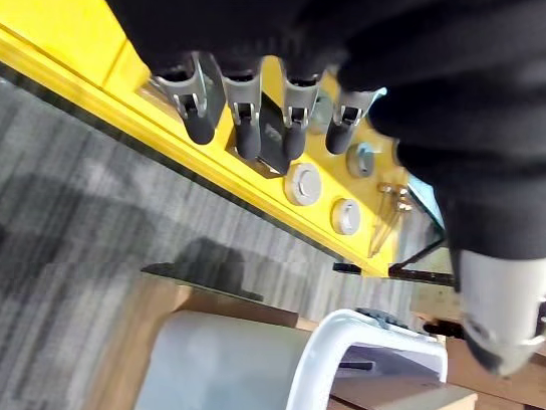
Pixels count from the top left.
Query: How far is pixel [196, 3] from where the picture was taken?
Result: 2.6 inches
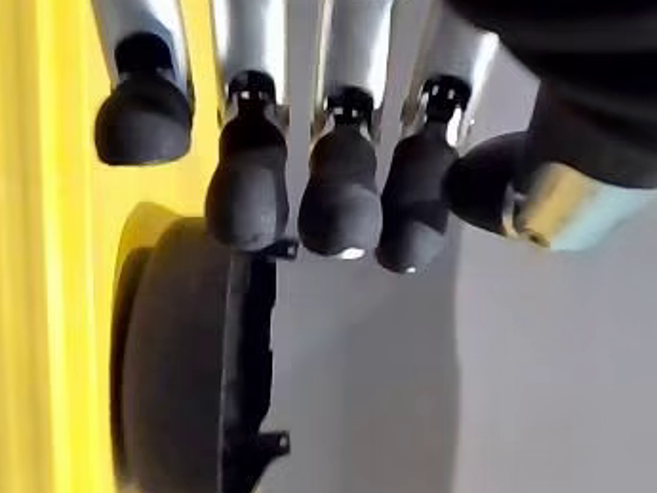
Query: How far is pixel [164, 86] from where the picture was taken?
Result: 4.6 inches
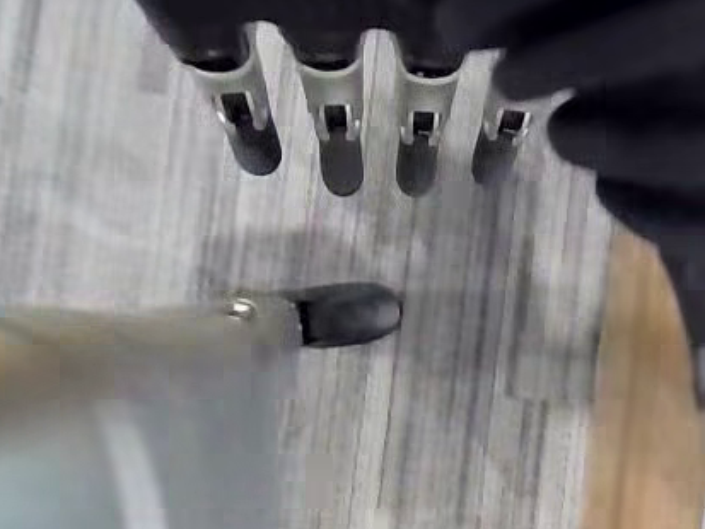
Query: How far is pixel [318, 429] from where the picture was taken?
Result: 22.5 inches
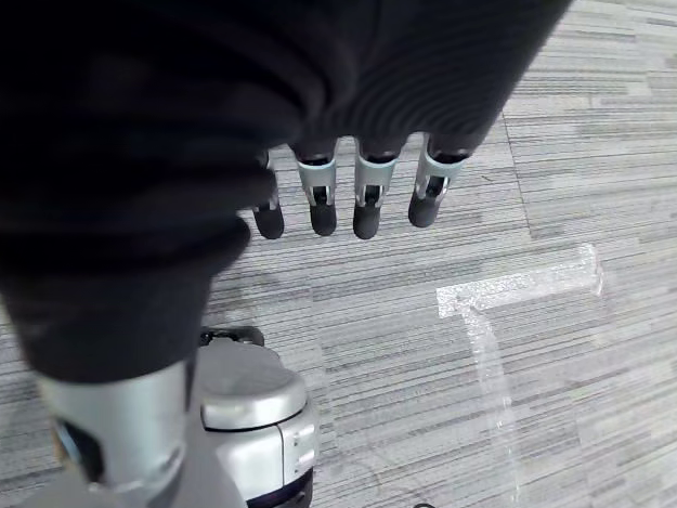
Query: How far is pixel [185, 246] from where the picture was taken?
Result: 3.2 inches
